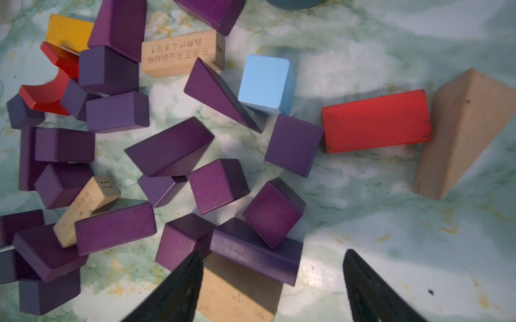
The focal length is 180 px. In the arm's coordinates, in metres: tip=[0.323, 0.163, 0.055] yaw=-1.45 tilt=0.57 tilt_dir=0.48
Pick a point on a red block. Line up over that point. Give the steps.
Red block: pixel (386, 121)
Spot straight below the gripper: (276, 244)
Error right in the image ~ 0.069 m
Error up in the image ~ 0.073 m
Image right, in the arm's axes = (cos(yaw), sin(yaw)) = (cos(-1.45), sin(-1.45)) = (0.121, -0.993)
Image up, in the arm's axes = (-sin(yaw), cos(yaw)) = (0.993, 0.121)
Move = error right * image right + error up * image up = 0.069 * (0.121, -0.993) + 0.073 * (0.993, 0.121) = (0.081, -0.060) m
Goal = tip + move = (0.323, 0.163) + (0.081, -0.060) = (0.404, 0.103) m
Length of the move = sqrt(0.081**2 + (-0.060)**2) = 0.101 m
Lined up before moving (within 0.02 m)? 0.101 >= 0.02, so no
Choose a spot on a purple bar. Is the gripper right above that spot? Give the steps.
Purple bar: pixel (106, 230)
Spot straight below the gripper: (276, 244)
Error right in the image ~ -0.157 m
Error up in the image ~ -0.007 m, ignoring height (the point only appears above the landing spot because of the viewpoint)
Image right, in the arm's axes = (cos(yaw), sin(yaw)) = (cos(-1.45), sin(-1.45)) = (0.121, -0.993)
Image up, in the arm's axes = (-sin(yaw), cos(yaw)) = (0.993, 0.121)
Move = error right * image right + error up * image up = -0.157 * (0.121, -0.993) + (-0.007) * (0.993, 0.121) = (-0.026, 0.155) m
Goal = tip + move = (0.323, 0.163) + (-0.026, 0.155) = (0.297, 0.318) m
Length of the move = sqrt((-0.026)**2 + 0.155**2) = 0.157 m
Lined up (within 0.02 m)? 0.157 >= 0.02, so no
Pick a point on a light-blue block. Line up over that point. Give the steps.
Light-blue block: pixel (267, 87)
Spot straight below the gripper: (276, 244)
Error right in the image ~ -0.005 m
Error up in the image ~ 0.094 m
Image right, in the arm's axes = (cos(yaw), sin(yaw)) = (cos(-1.45), sin(-1.45)) = (0.121, -0.993)
Image up, in the arm's axes = (-sin(yaw), cos(yaw)) = (0.993, 0.121)
Move = error right * image right + error up * image up = -0.005 * (0.121, -0.993) + 0.094 * (0.993, 0.121) = (0.093, 0.016) m
Goal = tip + move = (0.323, 0.163) + (0.093, 0.016) = (0.416, 0.179) m
Length of the move = sqrt(0.093**2 + 0.016**2) = 0.094 m
Lined up before moving (within 0.02 m)? 0.094 >= 0.02, so no
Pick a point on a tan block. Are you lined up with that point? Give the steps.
Tan block: pixel (169, 55)
Spot straight below the gripper: (276, 244)
Error right in the image ~ -0.095 m
Error up in the image ~ 0.135 m
Image right, in the arm's axes = (cos(yaw), sin(yaw)) = (cos(-1.45), sin(-1.45)) = (0.121, -0.993)
Image up, in the arm's axes = (-sin(yaw), cos(yaw)) = (0.993, 0.121)
Move = error right * image right + error up * image up = -0.095 * (0.121, -0.993) + 0.135 * (0.993, 0.121) = (0.123, 0.111) m
Goal = tip + move = (0.323, 0.163) + (0.123, 0.111) = (0.446, 0.274) m
Length of the move = sqrt(0.123**2 + 0.111**2) = 0.166 m
Lined up (within 0.02 m)? 0.166 >= 0.02, so no
